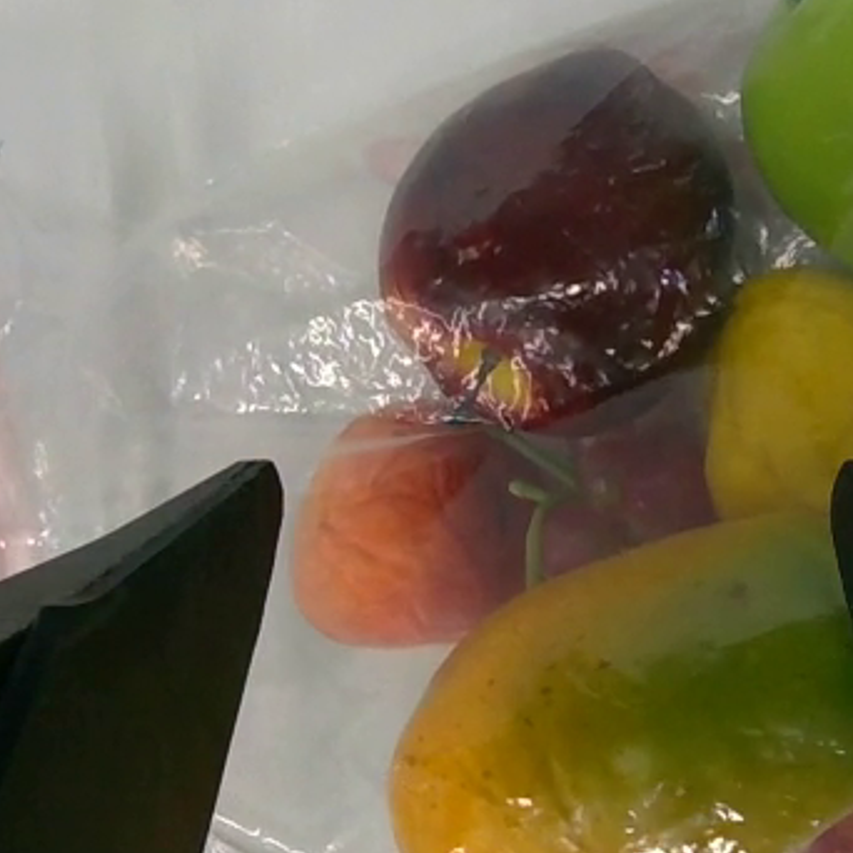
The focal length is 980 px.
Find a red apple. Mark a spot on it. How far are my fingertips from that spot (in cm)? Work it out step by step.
Where the fingertips would meet: pixel (552, 487), depth ≈ 14.9 cm
Red apple: pixel (557, 230), depth ≈ 18.9 cm
Ahead = object depth - fingertip depth = 18.9 - 14.9 = 4.0 cm
Right of the fingertips ≈ 0.1 cm
Down from the fingertips ≈ -4.4 cm
Total distance = √(ahead² + right² + down²) = √(4.0² + 0.1² + (-4.4)²) = 5.9 cm
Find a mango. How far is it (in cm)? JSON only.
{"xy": [617, 759], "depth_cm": 15.5}
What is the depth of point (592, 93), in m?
0.20
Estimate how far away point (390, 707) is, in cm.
28.6
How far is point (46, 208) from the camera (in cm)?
34.7
